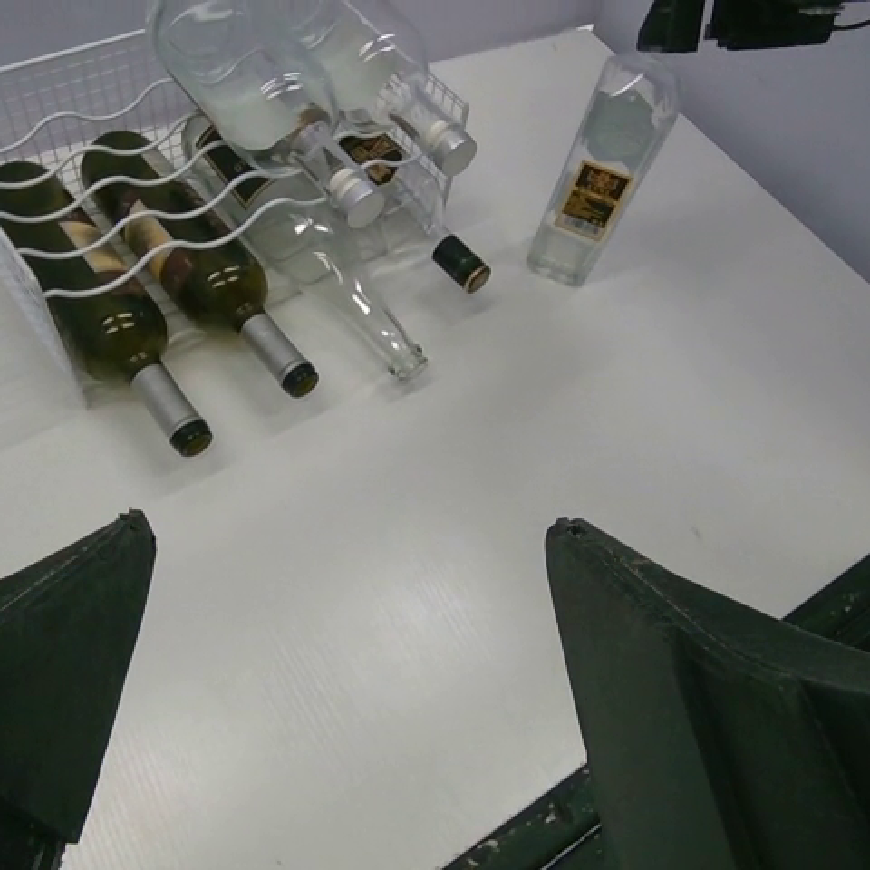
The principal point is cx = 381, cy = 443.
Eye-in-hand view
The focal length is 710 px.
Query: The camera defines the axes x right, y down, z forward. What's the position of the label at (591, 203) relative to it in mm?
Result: (180, -206, 606)
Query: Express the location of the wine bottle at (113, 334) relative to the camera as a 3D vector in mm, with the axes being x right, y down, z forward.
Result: (-194, -79, 510)
